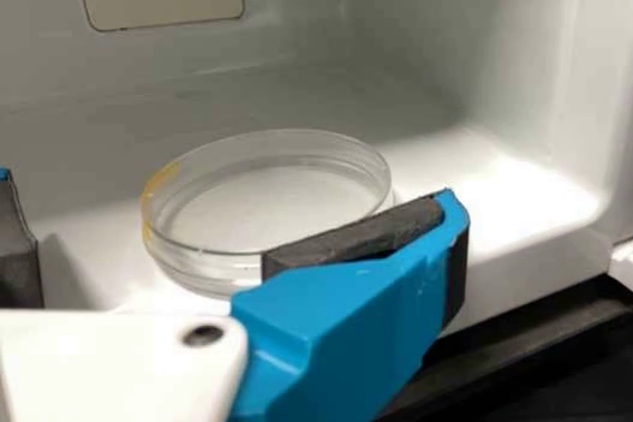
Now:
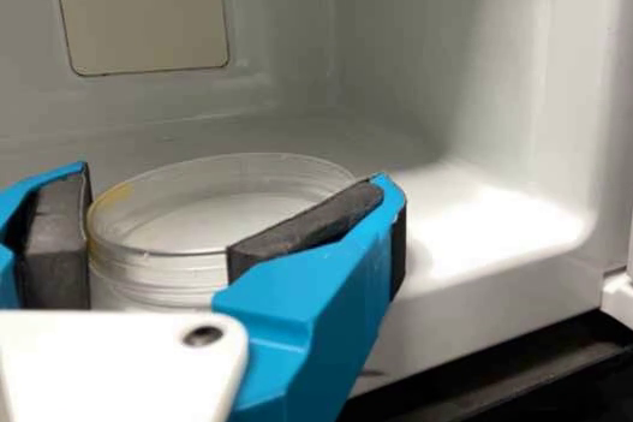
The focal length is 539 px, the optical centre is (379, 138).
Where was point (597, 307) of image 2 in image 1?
[605, 272]
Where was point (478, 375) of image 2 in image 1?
[494, 335]
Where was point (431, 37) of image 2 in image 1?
[453, 0]
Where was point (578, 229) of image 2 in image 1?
[592, 205]
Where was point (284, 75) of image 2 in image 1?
[298, 23]
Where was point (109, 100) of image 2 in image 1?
[128, 50]
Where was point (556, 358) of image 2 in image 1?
[565, 319]
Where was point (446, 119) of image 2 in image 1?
[465, 83]
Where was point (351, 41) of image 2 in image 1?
out of view
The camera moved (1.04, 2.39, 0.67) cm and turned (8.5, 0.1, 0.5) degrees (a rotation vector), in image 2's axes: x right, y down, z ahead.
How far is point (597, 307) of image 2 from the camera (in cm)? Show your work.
In image 1: (605, 272)
Lens distortion: small
With the camera's turn undone = (605, 272) rotated by (-8.5, -0.1, -0.5) degrees = (617, 359)
Disparity in y = 359 - 307 = 52 px
Pixels from centre = 359 - 138 = 221 px
Depth = (focal length * move down - pixels from centre * move ahead) / disparity = (539 * 2.39 - 221 * 0.67) / 52 = (1288.21 - 148.07) / 52 = 1140.14 / 52 = 21.9 cm
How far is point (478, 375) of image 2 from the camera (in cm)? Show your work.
In image 1: (494, 335)
Lens distortion: small
With the camera's turn undone = (494, 335) rotated by (-8.5, -0.1, -0.5) degrees = (503, 430)
Disparity in y = 430 - 375 = 55 px
Pixels from centre = 430 - 138 = 292 px
Depth = (focal length * move down - pixels from centre * move ahead) / disparity = (539 * 2.39 - 292 * 0.67) / 55 = (1288.21 - 195.64) / 55 = 1092.57 / 55 = 19.9 cm
